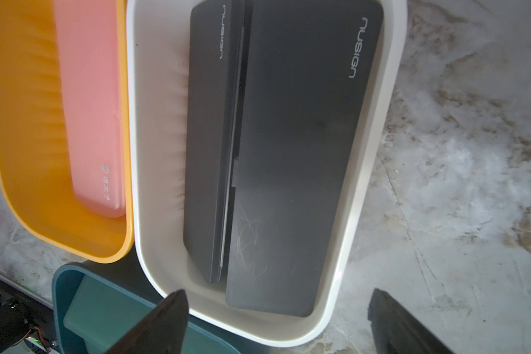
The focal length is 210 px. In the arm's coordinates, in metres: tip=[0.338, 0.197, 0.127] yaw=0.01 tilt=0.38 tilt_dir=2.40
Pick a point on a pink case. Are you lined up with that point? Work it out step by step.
Pink case: at (86, 11)
Where the gripper would land: (303, 245)
Error right in the image ≈ -0.202 m
Error up in the image ≈ 0.167 m
Image right, in the arm's axes = (cos(yaw), sin(yaw)) = (cos(0.01), sin(0.01)) = (1.000, 0.010)
Image up, in the arm's axes = (-sin(yaw), cos(yaw)) = (-0.010, 1.000)
Move = error right * image right + error up * image up = -0.202 * (1.000, 0.010) + 0.167 * (-0.010, 1.000) = (-0.204, 0.165) m
New position = tip + move = (0.338, 0.197) + (-0.204, 0.165) = (0.134, 0.362) m
Length of the move = sqrt((-0.204)^2 + 0.165^2) = 0.262 m
Lined up (within 0.02 m)? 0.262 >= 0.02, so no
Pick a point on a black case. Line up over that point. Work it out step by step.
Black case: at (310, 64)
Where the gripper would land: (303, 245)
Error right in the image ≈ 0.003 m
Error up in the image ≈ 0.104 m
Image right, in the arm's axes = (cos(yaw), sin(yaw)) = (cos(0.01), sin(0.01)) = (1.000, 0.010)
Image up, in the arm's axes = (-sin(yaw), cos(yaw)) = (-0.010, 1.000)
Move = error right * image right + error up * image up = 0.003 * (1.000, 0.010) + 0.104 * (-0.010, 1.000) = (0.002, 0.104) m
New position = tip + move = (0.338, 0.197) + (0.002, 0.104) = (0.340, 0.301) m
Length of the move = sqrt(0.002^2 + 0.104^2) = 0.104 m
Lined up to begin with (within 0.02 m)? 0.104 >= 0.02, so no
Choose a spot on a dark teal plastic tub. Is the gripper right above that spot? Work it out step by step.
Dark teal plastic tub: at (130, 283)
Where the gripper would land: (303, 245)
Error right in the image ≈ -0.163 m
Error up in the image ≈ -0.060 m
Image right, in the arm's axes = (cos(yaw), sin(yaw)) = (cos(0.01), sin(0.01)) = (1.000, 0.010)
Image up, in the arm's axes = (-sin(yaw), cos(yaw)) = (-0.010, 1.000)
Move = error right * image right + error up * image up = -0.163 * (1.000, 0.010) + (-0.060) * (-0.010, 1.000) = (-0.162, -0.062) m
New position = tip + move = (0.338, 0.197) + (-0.162, -0.062) = (0.176, 0.135) m
Length of the move = sqrt((-0.162)^2 + (-0.062)^2) = 0.173 m
Lined up (within 0.02 m)? 0.173 >= 0.02, so no
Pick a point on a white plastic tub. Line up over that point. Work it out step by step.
White plastic tub: at (158, 11)
Where the gripper would land: (303, 245)
Error right in the image ≈ -0.102 m
Error up in the image ≈ 0.144 m
Image right, in the arm's axes = (cos(yaw), sin(yaw)) = (cos(0.01), sin(0.01)) = (1.000, 0.010)
Image up, in the arm's axes = (-sin(yaw), cos(yaw)) = (-0.010, 1.000)
Move = error right * image right + error up * image up = -0.102 * (1.000, 0.010) + 0.144 * (-0.010, 1.000) = (-0.103, 0.143) m
New position = tip + move = (0.338, 0.197) + (-0.103, 0.143) = (0.235, 0.340) m
Length of the move = sqrt((-0.103)^2 + 0.143^2) = 0.176 m
Lined up to begin with (within 0.02 m)? 0.176 >= 0.02, so no
